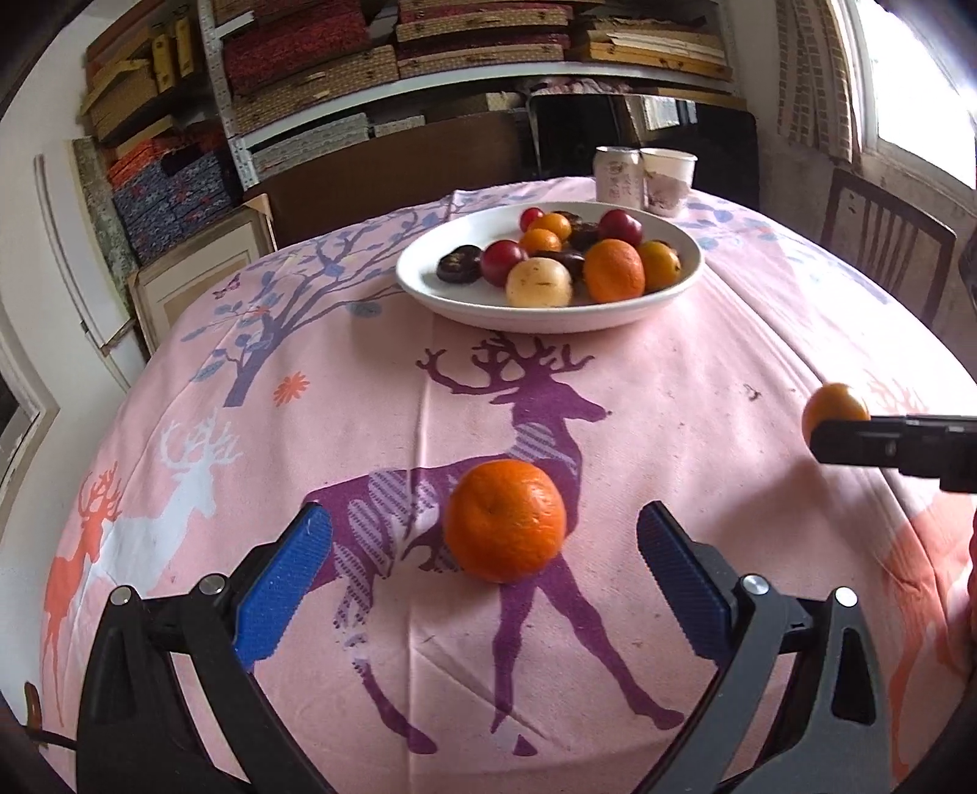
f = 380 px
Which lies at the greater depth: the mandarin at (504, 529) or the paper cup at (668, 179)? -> the paper cup
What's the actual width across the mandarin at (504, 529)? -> 4.4 centimeters
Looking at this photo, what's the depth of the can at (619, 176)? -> 37.4 centimeters
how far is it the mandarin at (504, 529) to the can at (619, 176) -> 43.5 centimeters
